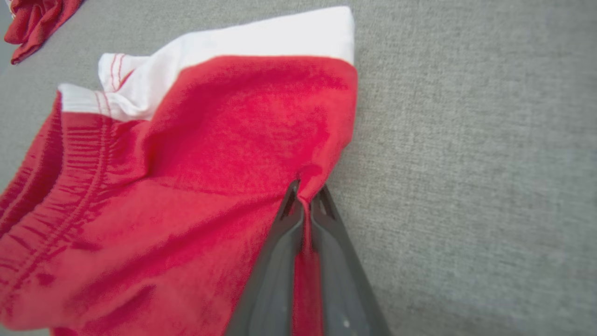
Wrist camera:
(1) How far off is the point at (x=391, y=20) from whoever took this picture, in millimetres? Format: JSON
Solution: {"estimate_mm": 118}
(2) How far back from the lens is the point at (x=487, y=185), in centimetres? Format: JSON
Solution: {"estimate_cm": 8.5}
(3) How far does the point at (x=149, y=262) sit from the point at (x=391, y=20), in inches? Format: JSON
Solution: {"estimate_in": 6.8}
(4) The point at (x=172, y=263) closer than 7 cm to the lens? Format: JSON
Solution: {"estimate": false}
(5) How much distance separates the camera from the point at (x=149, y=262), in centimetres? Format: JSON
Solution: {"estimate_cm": 11.1}
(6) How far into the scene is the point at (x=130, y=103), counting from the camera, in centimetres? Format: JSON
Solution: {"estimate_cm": 11.7}
